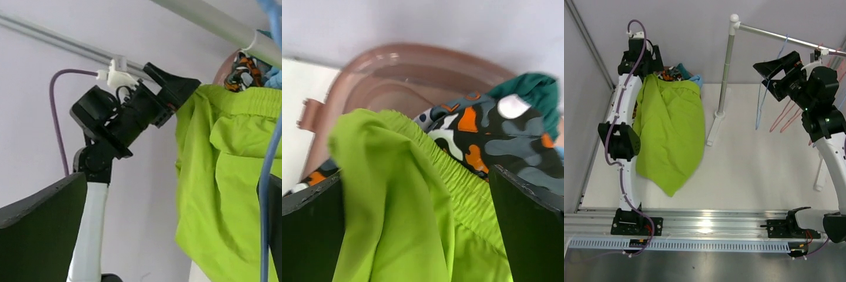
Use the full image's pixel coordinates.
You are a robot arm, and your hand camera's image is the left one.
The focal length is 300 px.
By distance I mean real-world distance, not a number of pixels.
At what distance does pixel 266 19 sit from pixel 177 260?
0.721 meters

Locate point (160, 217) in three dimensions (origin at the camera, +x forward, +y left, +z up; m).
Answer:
(0.916, -0.057, -0.238)

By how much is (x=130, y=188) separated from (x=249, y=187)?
1.592 feet

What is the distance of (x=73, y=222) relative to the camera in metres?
0.115

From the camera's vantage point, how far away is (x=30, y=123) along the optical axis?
817mm

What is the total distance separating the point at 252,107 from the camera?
1.635 feet

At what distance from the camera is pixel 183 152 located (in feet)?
2.157

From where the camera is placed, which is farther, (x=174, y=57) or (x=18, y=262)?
(x=174, y=57)

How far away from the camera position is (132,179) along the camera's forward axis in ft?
2.967

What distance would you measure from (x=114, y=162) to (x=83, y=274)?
437mm

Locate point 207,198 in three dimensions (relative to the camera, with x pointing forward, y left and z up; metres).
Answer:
(0.534, -0.120, -0.106)

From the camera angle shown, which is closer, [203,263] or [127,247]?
[203,263]

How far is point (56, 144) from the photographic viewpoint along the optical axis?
0.836 m

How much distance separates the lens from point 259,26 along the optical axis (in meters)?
0.568

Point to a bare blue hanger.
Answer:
[267,162]

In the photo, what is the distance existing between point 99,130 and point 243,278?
35.6 centimetres

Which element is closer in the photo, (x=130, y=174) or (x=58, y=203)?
(x=58, y=203)

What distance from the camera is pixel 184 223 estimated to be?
567 mm
